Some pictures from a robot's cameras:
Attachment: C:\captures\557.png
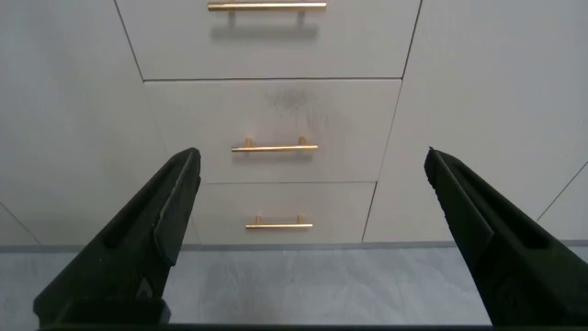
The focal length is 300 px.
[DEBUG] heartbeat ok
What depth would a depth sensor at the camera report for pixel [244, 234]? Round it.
75 cm

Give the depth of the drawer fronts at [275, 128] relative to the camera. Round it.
52 cm

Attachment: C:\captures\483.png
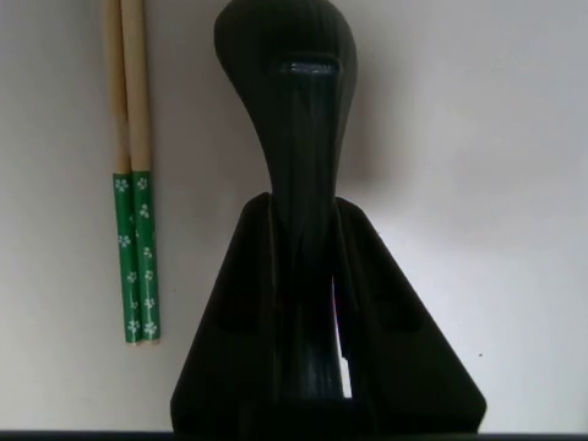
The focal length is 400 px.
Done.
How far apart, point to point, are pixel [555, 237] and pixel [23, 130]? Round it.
23 cm

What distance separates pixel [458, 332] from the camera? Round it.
20 cm

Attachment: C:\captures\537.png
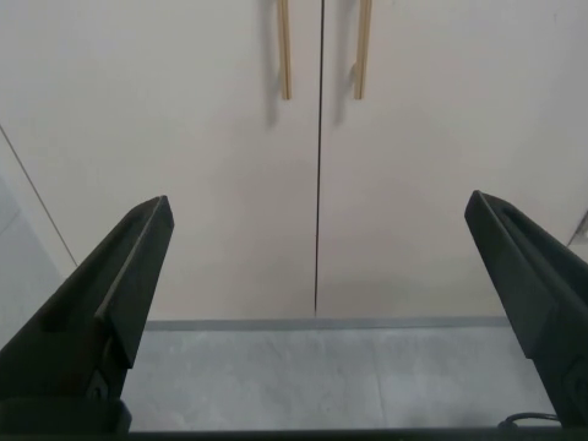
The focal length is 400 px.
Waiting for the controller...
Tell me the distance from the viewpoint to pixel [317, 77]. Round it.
45 cm

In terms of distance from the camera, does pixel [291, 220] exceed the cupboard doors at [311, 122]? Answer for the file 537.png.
yes

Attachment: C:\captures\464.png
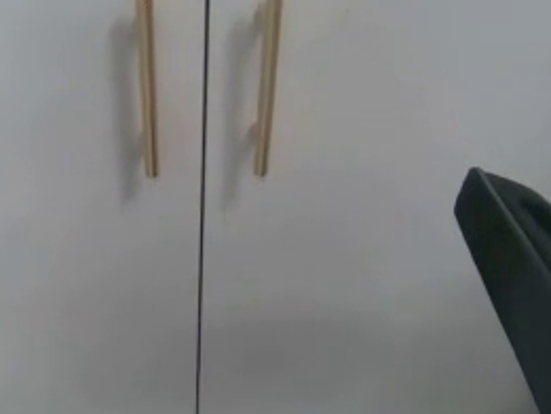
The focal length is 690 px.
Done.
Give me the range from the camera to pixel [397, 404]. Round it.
79 cm

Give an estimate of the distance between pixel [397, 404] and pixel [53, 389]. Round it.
38 cm

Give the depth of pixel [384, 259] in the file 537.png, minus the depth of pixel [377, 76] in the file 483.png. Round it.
50 cm

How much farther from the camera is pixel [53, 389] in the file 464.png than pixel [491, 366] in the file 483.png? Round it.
50 cm

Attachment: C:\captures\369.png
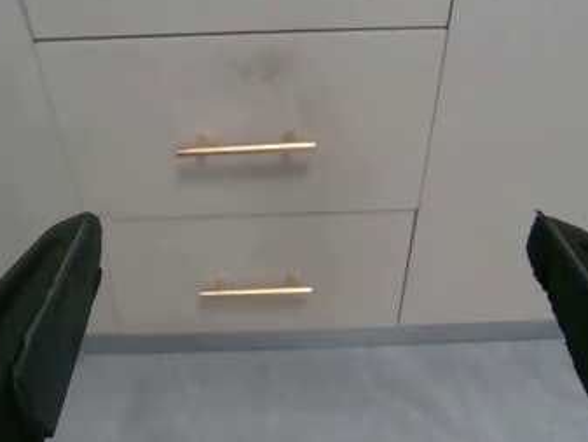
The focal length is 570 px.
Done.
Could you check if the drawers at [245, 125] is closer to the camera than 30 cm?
no

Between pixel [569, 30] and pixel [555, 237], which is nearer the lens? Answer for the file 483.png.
pixel [569, 30]

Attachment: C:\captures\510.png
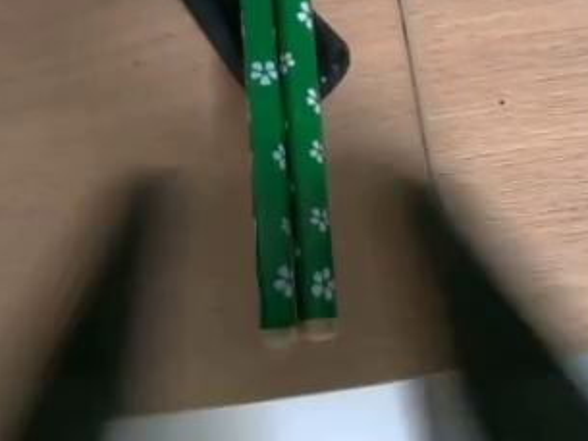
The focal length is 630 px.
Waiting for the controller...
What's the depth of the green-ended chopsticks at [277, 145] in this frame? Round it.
13 cm

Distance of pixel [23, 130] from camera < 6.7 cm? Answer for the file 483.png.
no

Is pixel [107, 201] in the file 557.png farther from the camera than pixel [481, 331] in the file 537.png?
no

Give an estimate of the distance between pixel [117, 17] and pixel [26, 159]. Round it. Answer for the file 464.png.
14 cm

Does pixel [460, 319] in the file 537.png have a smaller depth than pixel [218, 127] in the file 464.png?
no

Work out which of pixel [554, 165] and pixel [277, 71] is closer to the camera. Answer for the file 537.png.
pixel [277, 71]

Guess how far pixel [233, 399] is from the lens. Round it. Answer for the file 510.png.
14 cm

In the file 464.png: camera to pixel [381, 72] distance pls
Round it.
50 cm

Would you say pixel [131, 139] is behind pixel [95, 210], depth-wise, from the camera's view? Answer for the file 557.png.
no

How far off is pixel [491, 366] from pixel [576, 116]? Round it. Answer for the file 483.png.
12 cm

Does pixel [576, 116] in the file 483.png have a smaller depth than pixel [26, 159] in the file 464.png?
yes

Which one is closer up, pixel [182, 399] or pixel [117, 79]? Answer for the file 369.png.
pixel [117, 79]

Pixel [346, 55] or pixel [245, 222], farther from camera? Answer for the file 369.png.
pixel [245, 222]

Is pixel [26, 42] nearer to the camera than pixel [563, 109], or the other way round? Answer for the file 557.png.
pixel [26, 42]

